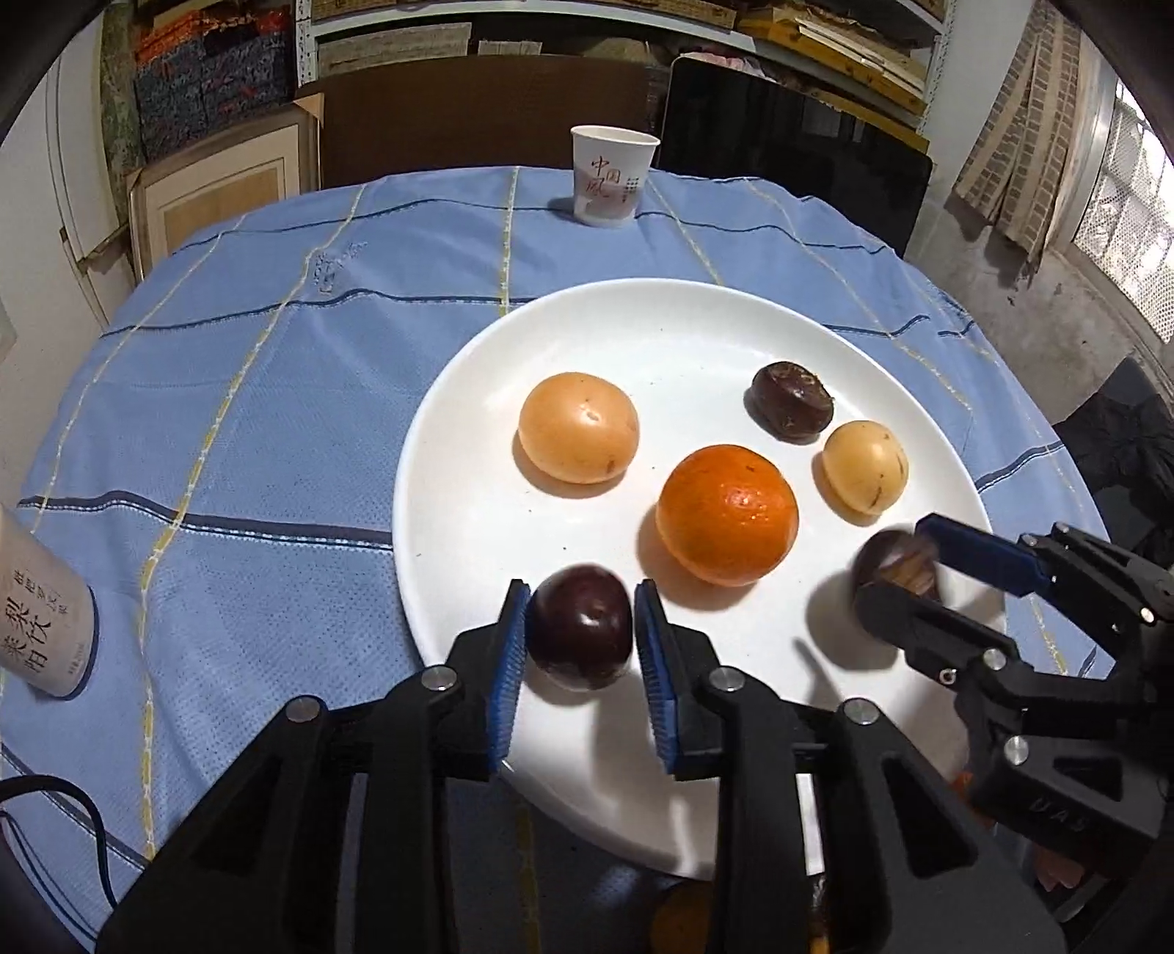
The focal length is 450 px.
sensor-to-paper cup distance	29.6 cm
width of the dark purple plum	2.6 cm
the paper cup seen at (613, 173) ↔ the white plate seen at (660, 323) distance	18.3 cm
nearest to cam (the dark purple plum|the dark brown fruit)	The dark purple plum
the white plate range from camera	21.6 cm
